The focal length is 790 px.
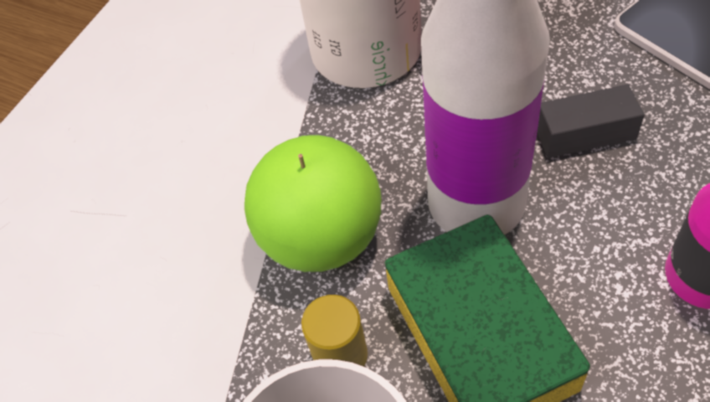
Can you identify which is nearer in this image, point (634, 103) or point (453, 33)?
point (453, 33)

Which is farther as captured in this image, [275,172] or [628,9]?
[628,9]

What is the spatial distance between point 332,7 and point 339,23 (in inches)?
0.51

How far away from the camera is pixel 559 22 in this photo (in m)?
0.562

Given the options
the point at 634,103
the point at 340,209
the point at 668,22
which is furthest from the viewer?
the point at 668,22

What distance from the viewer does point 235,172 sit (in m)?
0.521

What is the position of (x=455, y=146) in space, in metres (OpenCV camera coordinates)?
(0.051, -0.028, 0.400)

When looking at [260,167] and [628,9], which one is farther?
[628,9]

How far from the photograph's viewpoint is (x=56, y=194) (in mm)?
526

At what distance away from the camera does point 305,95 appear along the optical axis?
55.2 centimetres

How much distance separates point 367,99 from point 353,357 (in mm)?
199

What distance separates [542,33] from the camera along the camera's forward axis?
357 mm

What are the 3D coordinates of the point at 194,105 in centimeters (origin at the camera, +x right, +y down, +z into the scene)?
(-11.3, -6.7, 55.7)

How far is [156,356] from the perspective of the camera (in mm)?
454

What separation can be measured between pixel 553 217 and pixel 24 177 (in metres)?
0.350

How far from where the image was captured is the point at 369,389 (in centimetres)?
35.4

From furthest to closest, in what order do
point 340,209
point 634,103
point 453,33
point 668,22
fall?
1. point 668,22
2. point 634,103
3. point 340,209
4. point 453,33

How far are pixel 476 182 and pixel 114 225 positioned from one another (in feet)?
0.777

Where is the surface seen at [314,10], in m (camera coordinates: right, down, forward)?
(-0.025, -0.119, 0.495)

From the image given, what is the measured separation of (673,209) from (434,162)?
154 millimetres

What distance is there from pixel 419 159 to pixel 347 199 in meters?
0.102

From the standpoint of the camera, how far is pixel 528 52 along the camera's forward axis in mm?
353

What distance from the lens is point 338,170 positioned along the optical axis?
425 millimetres
